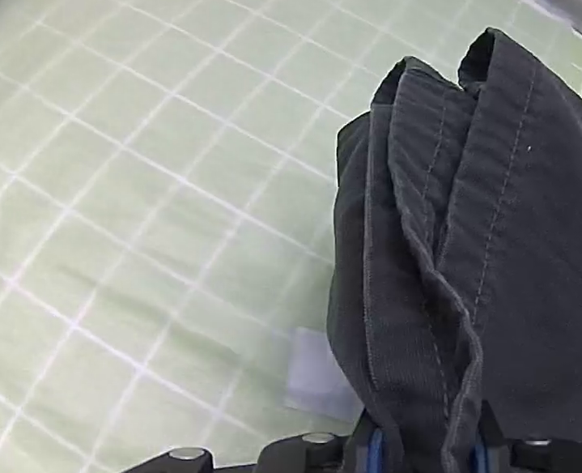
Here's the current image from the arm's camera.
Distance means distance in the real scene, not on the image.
est. distance the spot at pixel <26, 278> to the spot at pixel <240, 268>: 10 cm
camera range to the spot at pixel <327, 259>: 30 cm
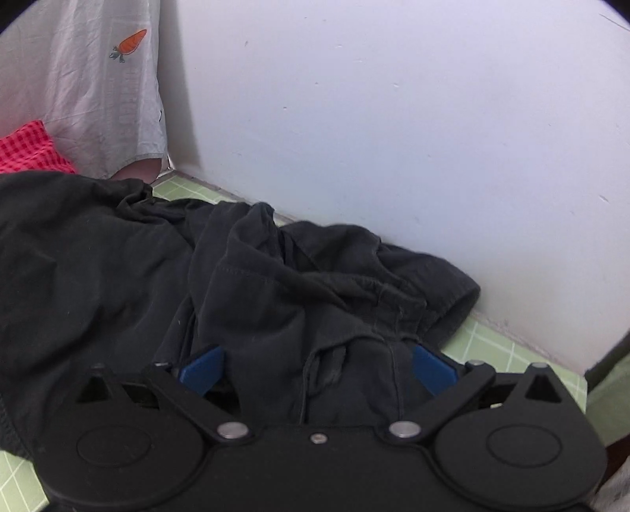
est. distance the spot at pixel <412, 30> to the spot at pixel <489, 284>: 24 cm
camera range to the spot at pixel <412, 30>: 16 cm
